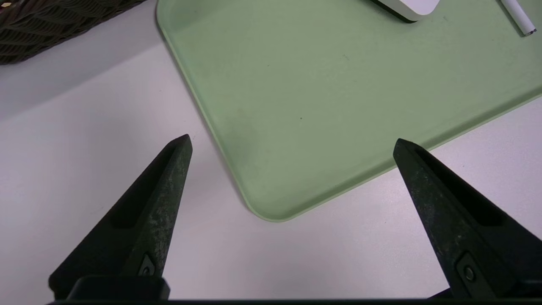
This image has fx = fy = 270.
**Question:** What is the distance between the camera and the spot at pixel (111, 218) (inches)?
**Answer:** 3.0 in

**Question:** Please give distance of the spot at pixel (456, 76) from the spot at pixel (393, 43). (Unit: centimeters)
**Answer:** 7.4 cm

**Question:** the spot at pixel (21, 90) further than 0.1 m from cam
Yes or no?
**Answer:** yes

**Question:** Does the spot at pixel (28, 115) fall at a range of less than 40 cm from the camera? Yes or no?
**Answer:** yes

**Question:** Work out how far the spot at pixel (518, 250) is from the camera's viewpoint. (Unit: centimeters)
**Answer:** 6.6 cm

